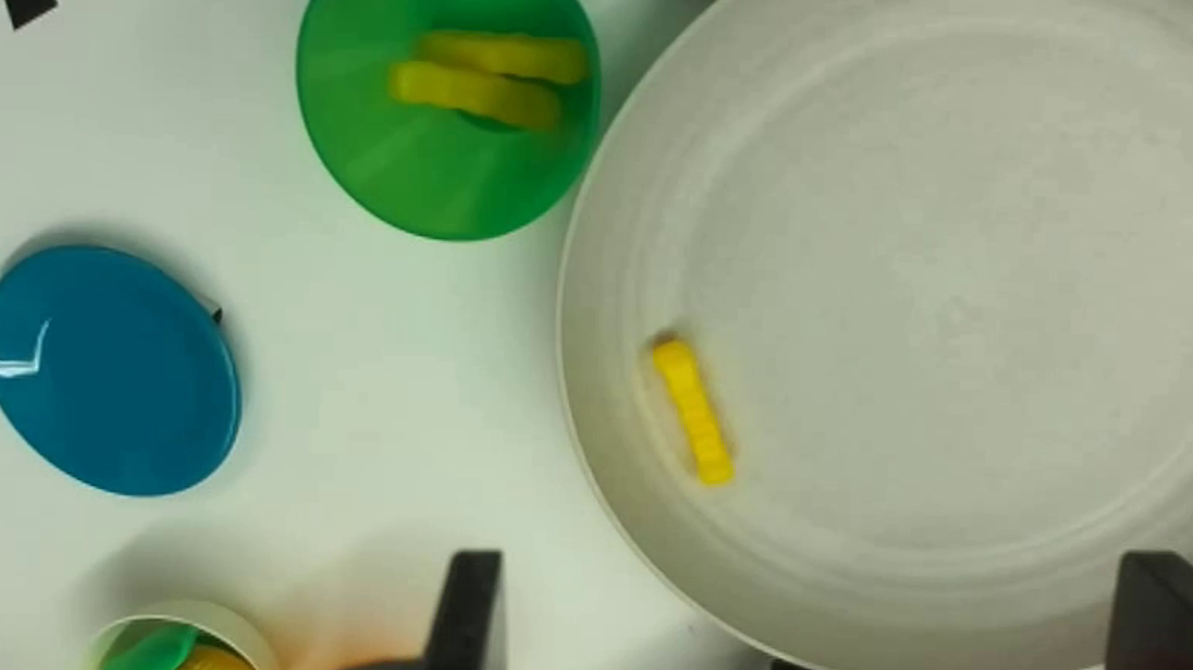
Q: Grasp planning: width of the blue disc @ (106, 354)?
A: about 9.8 cm
Q: Is the green cup @ (453, 175) nearer to the camera than the blue disc @ (106, 354), or the other way round?
A: the green cup
Q: How far is the blue disc @ (106, 354) located from the green cup @ (453, 175)?
A: about 17.5 cm
Q: I need the actual distance from the small bowl @ (187, 612) to the pale plate @ (1012, 190), not the on-screen one.
A: about 32.3 cm
